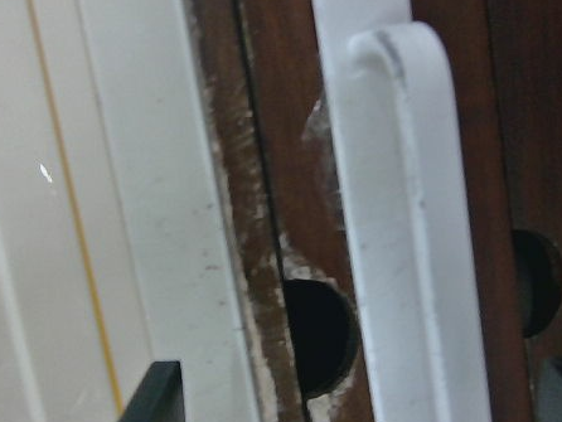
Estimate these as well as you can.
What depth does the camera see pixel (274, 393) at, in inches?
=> approximately 7.1 in
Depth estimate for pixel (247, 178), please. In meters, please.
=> approximately 0.171 m
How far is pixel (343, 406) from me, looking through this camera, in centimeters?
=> approximately 18.5 cm
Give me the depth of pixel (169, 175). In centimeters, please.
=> approximately 17.3 cm
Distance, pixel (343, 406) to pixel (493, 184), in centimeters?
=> approximately 8.7 cm
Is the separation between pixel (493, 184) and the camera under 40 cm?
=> yes
